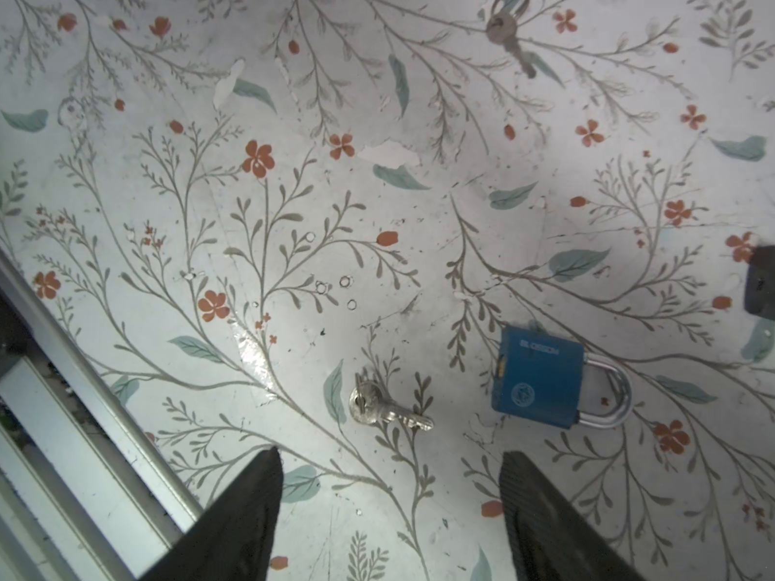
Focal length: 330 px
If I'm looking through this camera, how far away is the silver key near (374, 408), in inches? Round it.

From where the picture was taken, the silver key near (374, 408) is about 6 inches away.

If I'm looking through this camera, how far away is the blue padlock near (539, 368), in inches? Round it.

From where the picture was taken, the blue padlock near (539, 368) is about 6 inches away.

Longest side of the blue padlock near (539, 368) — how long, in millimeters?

Lengthwise, the blue padlock near (539, 368) comes in at around 67 millimeters.

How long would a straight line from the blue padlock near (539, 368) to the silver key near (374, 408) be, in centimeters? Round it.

As the crow flies, the blue padlock near (539, 368) to the silver key near (374, 408) is 8 centimeters.

